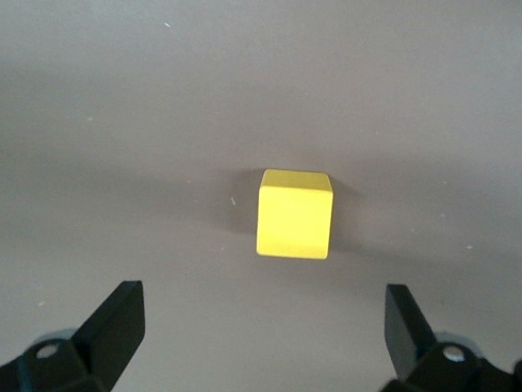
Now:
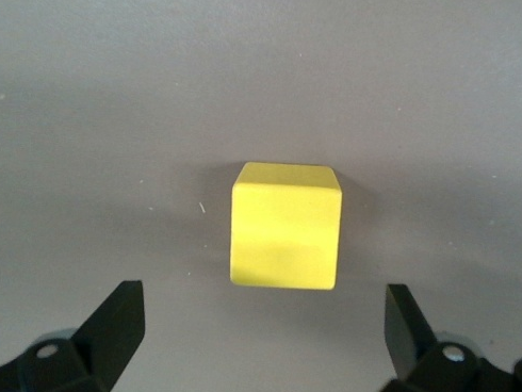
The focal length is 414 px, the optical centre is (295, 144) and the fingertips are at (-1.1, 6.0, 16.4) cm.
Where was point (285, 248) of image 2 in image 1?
[294, 231]
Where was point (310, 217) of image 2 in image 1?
[311, 211]
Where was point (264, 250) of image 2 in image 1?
[280, 232]
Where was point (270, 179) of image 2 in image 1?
[283, 183]
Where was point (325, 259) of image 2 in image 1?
[321, 238]
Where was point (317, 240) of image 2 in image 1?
[316, 225]
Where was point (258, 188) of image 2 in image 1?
[276, 189]
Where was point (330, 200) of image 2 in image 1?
[325, 199]
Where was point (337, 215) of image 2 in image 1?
[329, 210]
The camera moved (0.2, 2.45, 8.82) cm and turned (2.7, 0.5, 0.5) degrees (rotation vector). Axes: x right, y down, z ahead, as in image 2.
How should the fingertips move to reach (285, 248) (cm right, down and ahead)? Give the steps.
Match in image 1: (294, 231)
Lens distortion: small
Without the rotation = (294, 231) rotated by (-2.7, -0.5, -0.5) degrees = (291, 252)
Parallax in x = 291 - 285 = 6 px, too small to triangulate
Depth: about 18.7 cm
Right of the camera = (x - centre x) * depth / focal length = (285 - 295) * 18.7 / 414 = -0.5 cm
Down from the camera = (y - centre y) * depth / focal length = (248 - 144) * 18.7 / 414 = 4.7 cm
From the fingertips = (right, down, depth) - fingertips = (-0.5, 4.7, 18.7) - (-1.1, 6.0, 16.4) = (0.6, -1.3, 2.3) cm
Between the fingers? no
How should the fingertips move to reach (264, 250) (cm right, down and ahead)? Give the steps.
Match in image 1: (280, 232)
Lens distortion: small
Without the rotation = (280, 232) rotated by (-2.7, -0.5, -0.5) degrees = (277, 253)
Parallax in x = 277 - 264 = 13 px
Pixels from centre = 277 - 295 = -18 px
Depth = (focal length * move right - pixels from centre * move ahead) / parallax = (414 * 0.2 - (-18) * 8.82) / 13 = (82.8 - (-158.76)) / 13 = 241.56 / 13 = 18.6 cm
Right of the camera = (x - centre x) * depth / focal length = (264 - 295) * 18.6 / 414 = -1.4 cm
Down from the camera = (y - centre y) * depth / focal length = (250 - 144) * 18.6 / 414 = 4.8 cm
From the fingertips = (right, down, depth) - fingertips = (-1.4, 4.8, 18.6) - (-1.1, 6.0, 16.4) = (-0.3, -1.2, 2.2) cm
Between the fingers? no
